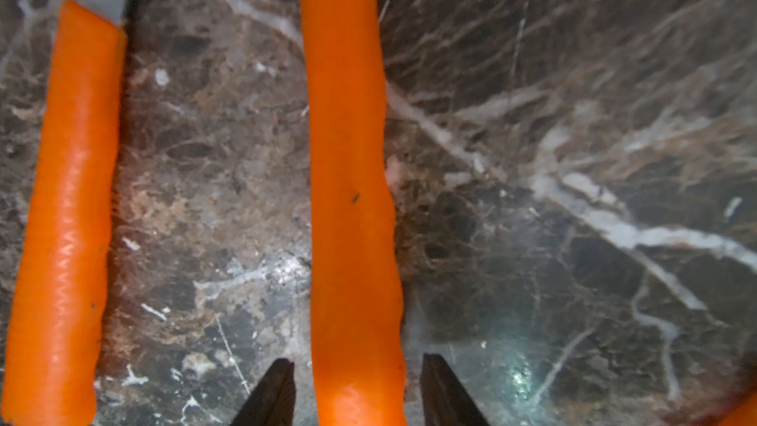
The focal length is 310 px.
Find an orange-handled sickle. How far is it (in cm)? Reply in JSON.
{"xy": [358, 358], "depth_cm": 8.7}
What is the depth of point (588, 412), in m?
0.107
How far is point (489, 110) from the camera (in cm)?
7.7
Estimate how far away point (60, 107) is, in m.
0.079
